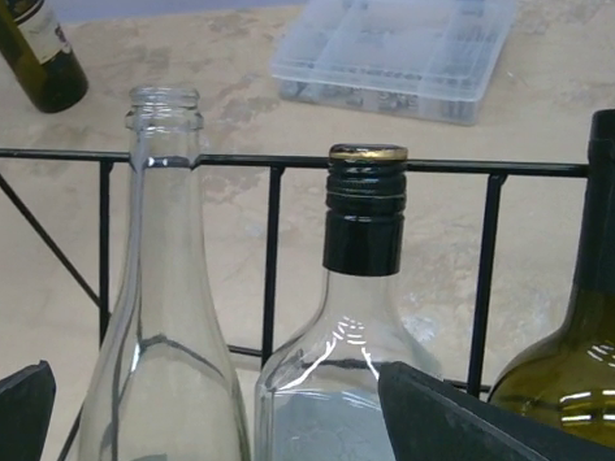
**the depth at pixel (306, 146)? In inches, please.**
Approximately 21.2 in.

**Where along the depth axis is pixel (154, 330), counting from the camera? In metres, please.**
Roughly 0.227 m from the viewpoint.

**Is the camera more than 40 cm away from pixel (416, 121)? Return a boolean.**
true

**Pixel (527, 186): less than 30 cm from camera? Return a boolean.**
false

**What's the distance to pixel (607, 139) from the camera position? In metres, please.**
Maybe 0.187 m.

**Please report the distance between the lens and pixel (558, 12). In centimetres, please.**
Approximately 60.2 cm.

